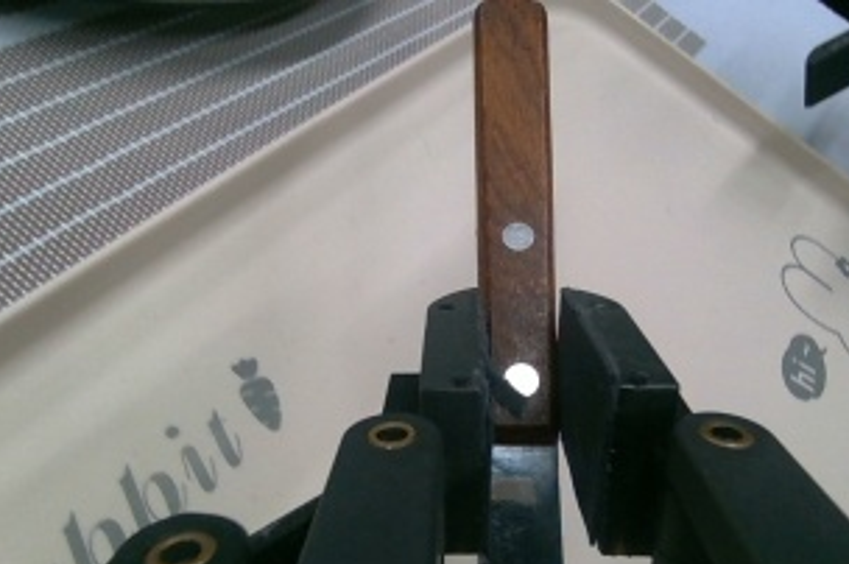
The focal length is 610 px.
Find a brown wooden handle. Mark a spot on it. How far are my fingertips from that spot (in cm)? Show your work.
Where the fingertips would meet: pixel (511, 345), depth ≈ 11.2 cm
Brown wooden handle: pixel (512, 146), depth ≈ 11.2 cm
Ahead = object depth - fingertip depth = 11.2 - 11.2 = 0.0 cm
Right of the fingertips ≈ 0.0 cm
Down from the fingertips ≈ -3.7 cm
Straight-line distance = √(ahead² + right² + down²) = √(0.0² + 0.0² + (-3.7)²) = 3.7 cm
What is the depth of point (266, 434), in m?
0.15
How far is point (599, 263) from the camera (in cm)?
21.5
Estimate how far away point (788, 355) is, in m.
0.22
